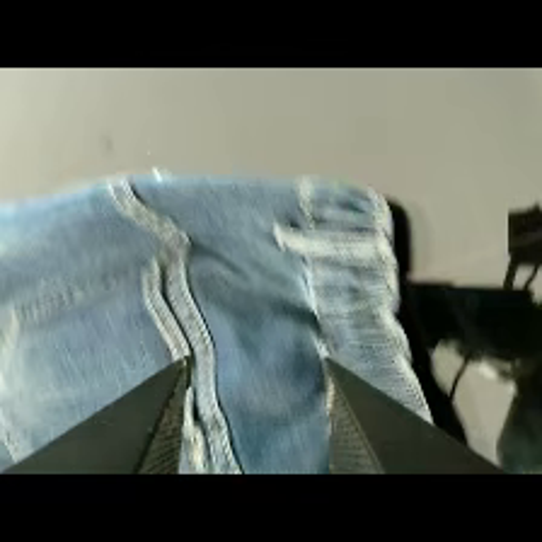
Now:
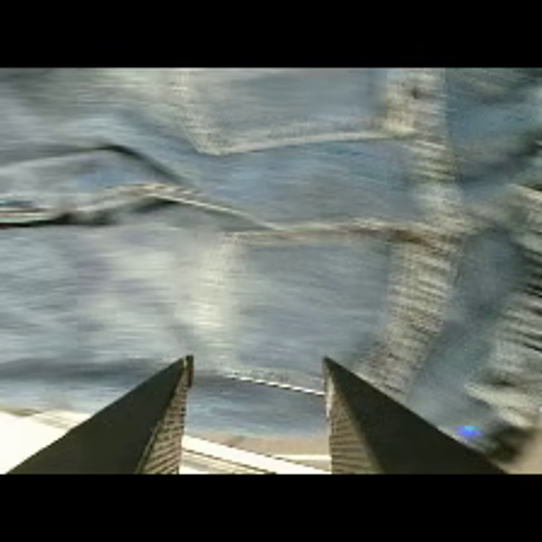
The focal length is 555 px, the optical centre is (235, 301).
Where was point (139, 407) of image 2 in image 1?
on the gripper
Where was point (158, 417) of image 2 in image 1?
on the gripper
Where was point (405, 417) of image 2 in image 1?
on the gripper
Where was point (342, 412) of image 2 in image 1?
on the gripper
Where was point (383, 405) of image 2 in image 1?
on the gripper
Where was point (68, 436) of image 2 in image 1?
on the gripper
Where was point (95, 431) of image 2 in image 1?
on the gripper
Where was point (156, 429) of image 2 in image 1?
on the gripper
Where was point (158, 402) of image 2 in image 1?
on the gripper
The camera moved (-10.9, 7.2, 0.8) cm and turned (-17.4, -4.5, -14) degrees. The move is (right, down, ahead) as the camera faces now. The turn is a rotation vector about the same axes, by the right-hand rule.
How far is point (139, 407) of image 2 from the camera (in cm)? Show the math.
In image 1: it moves with the camera, so can't triangulate
Depth by eye ≈ 12.8 cm
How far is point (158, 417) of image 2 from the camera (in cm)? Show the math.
In image 1: it moves with the camera, so can't triangulate
Depth by eye ≈ 12.7 cm
